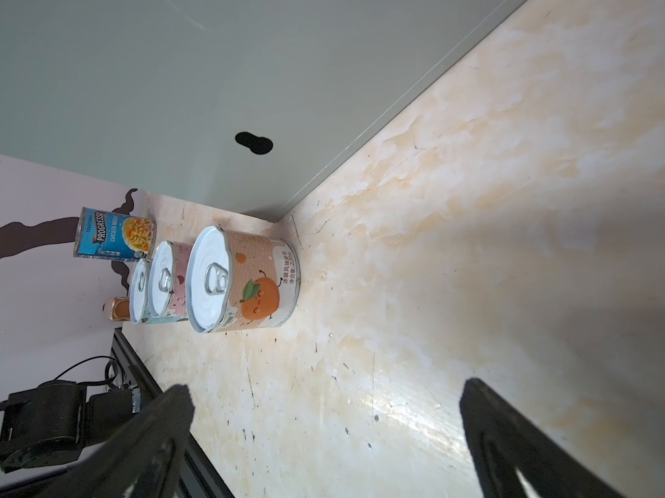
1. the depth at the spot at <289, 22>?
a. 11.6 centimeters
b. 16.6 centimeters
a.
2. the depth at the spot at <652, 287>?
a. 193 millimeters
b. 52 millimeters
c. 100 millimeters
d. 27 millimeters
c.
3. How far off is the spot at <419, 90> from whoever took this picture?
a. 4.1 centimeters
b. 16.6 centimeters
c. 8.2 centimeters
b.
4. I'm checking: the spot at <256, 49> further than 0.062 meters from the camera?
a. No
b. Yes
b.
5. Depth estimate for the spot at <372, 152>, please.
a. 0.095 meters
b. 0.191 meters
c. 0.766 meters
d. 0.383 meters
b.
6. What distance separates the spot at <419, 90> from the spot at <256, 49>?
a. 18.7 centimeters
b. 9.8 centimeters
b.
